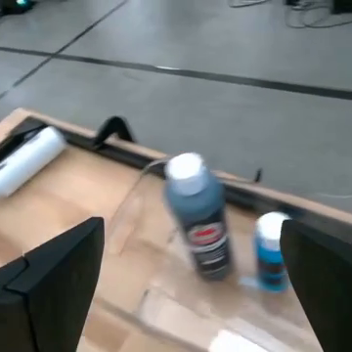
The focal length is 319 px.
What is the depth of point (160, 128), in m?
1.933
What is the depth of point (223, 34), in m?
2.498
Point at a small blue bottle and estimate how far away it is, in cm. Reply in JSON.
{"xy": [271, 251], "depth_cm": 27.4}
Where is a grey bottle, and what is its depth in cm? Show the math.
Position in the image: (199, 220)
Endpoints: (176, 220), (225, 212)
Apparent size = sqrt((225 - 176)^2 + (220 - 212)^2) = 50 px
Real size ≈ 4.4 cm
Depth = focal length * real size / apparent size = 319 * 4.4 / 50 = 28.1 cm
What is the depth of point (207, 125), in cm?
183.9
